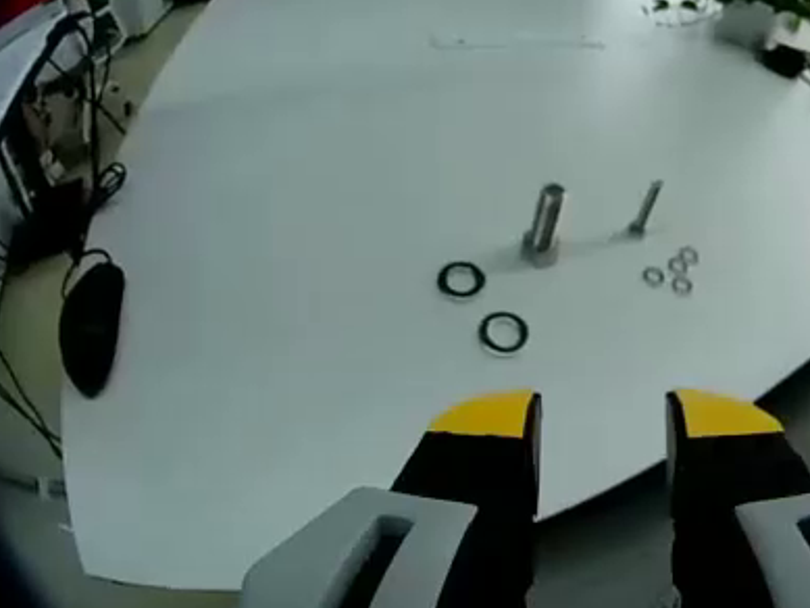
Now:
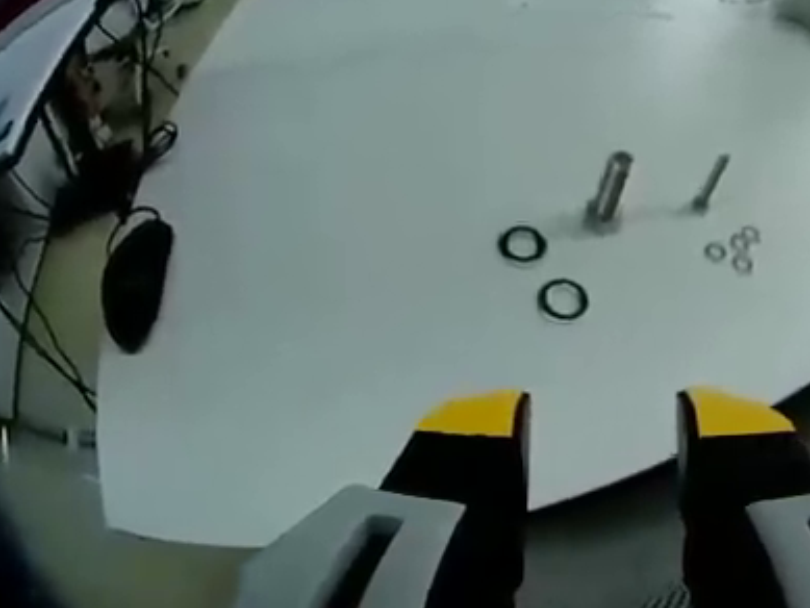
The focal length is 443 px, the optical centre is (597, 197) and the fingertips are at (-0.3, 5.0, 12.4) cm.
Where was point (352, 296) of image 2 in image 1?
[300, 338]
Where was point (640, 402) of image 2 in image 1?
[592, 427]
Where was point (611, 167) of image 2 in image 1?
[543, 199]
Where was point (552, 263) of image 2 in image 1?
[491, 296]
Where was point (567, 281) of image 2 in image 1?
[506, 314]
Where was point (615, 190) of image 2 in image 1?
[549, 222]
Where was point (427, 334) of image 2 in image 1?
[374, 372]
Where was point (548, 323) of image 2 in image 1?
[489, 357]
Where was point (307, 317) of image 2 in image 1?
[257, 359]
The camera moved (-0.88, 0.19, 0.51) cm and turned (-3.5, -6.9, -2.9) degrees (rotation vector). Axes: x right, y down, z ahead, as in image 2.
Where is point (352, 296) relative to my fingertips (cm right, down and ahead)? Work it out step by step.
In image 1: (300, 338)
Lens distortion: too large to triangulate
Depth ~ 25.9 cm
Right of the camera ~ -16.4 cm
Down from the camera ~ 6.6 cm
From the fingertips = (right, down, depth) - fingertips = (-16.4, 6.6, 25.9) - (-0.3, 5.0, 12.4) = (-16.1, 1.6, 13.5) cm
Between the fingers? no
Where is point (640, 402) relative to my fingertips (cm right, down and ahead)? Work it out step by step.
In image 1: (592, 427)
Lens distortion: too large to triangulate
Depth ~ 25.6 cm
Right of the camera ~ 2.7 cm
Down from the camera ~ 12.9 cm
From the fingertips = (right, down, depth) - fingertips = (2.7, 12.9, 25.6) - (-0.3, 5.0, 12.4) = (3.0, 7.9, 13.2) cm
Between the fingers? no
